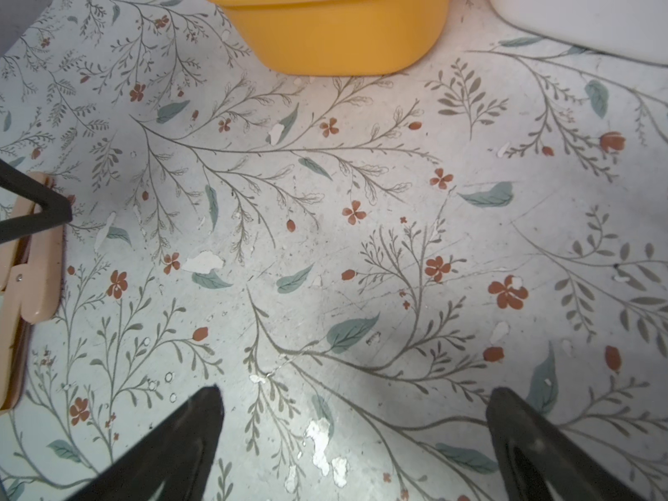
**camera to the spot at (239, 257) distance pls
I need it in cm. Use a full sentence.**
Looking through the camera, the spot at (239, 257) is about 19.2cm away.

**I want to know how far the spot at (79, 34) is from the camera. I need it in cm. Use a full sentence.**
Relative to the camera, the spot at (79, 34) sits at a depth of 32.1cm.

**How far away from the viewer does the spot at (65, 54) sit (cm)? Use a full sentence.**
In camera coordinates, the spot at (65, 54) has a depth of 32.0cm.

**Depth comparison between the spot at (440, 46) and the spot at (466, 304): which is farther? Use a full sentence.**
As for the spot at (440, 46) and the spot at (466, 304), the farther away is the spot at (440, 46).

